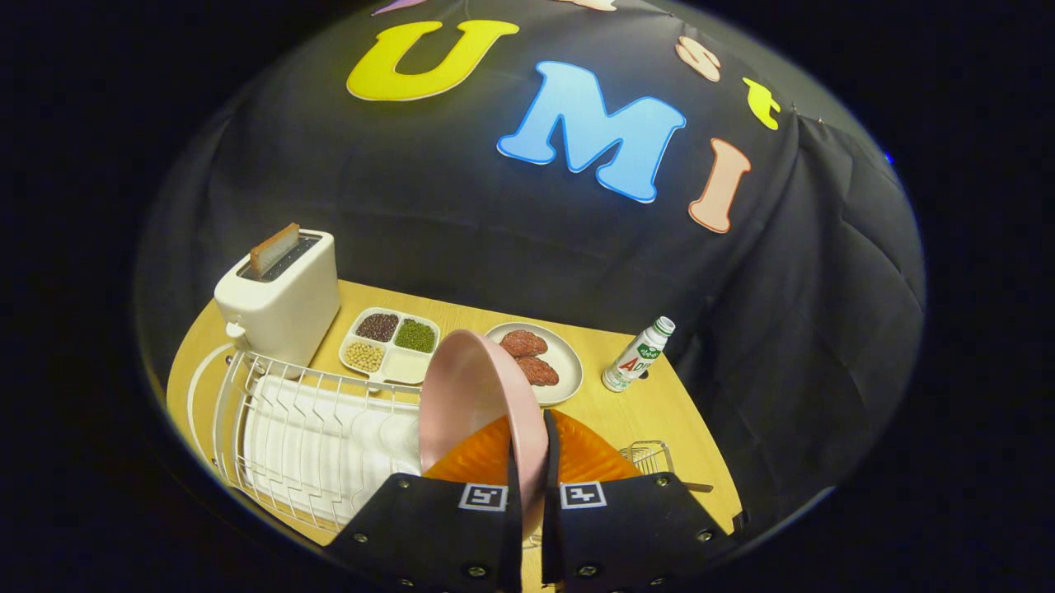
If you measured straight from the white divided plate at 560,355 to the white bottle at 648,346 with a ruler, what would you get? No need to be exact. 18 cm
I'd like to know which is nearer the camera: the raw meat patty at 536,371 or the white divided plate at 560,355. the raw meat patty
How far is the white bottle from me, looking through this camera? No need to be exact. 44 cm
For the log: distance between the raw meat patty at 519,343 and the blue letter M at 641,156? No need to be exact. 51 cm
